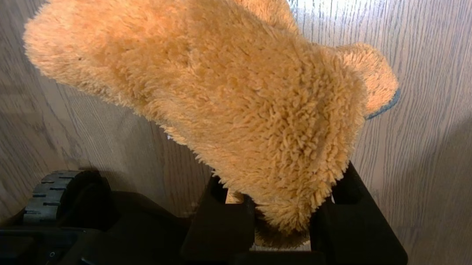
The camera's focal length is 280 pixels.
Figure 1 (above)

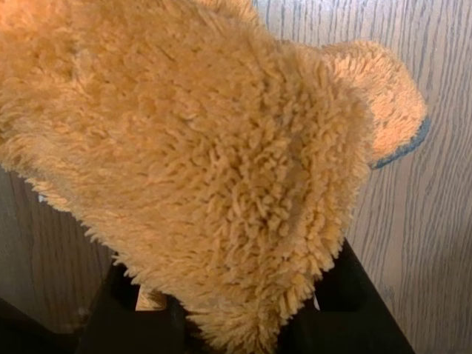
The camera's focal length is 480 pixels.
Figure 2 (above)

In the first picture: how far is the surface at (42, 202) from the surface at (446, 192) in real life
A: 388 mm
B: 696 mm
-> B
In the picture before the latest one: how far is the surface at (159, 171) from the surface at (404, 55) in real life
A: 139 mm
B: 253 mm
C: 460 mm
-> C
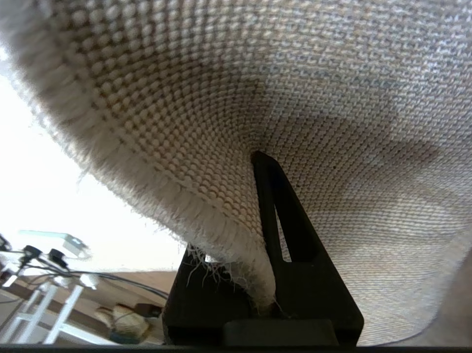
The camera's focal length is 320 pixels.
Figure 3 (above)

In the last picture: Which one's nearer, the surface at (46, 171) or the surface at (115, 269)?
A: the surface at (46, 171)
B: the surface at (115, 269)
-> A
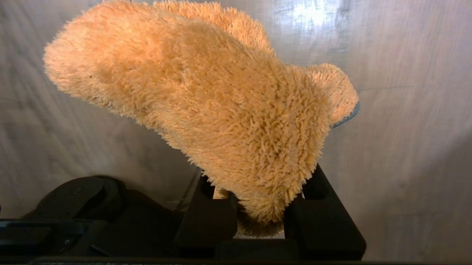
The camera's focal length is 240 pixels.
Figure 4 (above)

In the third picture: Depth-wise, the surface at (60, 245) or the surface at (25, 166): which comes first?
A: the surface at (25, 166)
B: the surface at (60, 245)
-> A
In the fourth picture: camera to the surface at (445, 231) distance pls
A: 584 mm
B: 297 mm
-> A
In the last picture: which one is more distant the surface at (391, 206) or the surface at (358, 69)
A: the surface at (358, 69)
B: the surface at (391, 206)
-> B
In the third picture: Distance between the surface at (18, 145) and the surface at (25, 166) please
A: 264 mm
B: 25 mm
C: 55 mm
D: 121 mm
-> C
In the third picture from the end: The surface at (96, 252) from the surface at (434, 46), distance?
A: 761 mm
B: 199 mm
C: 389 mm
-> C
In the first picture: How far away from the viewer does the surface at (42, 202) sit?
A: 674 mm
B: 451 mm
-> B
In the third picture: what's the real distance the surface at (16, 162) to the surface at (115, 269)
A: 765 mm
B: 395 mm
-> B
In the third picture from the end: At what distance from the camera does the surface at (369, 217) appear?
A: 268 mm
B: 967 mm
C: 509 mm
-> C
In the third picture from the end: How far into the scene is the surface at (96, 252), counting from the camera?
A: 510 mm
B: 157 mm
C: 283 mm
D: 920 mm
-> A
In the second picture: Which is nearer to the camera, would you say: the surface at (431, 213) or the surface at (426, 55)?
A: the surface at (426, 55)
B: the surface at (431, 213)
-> A
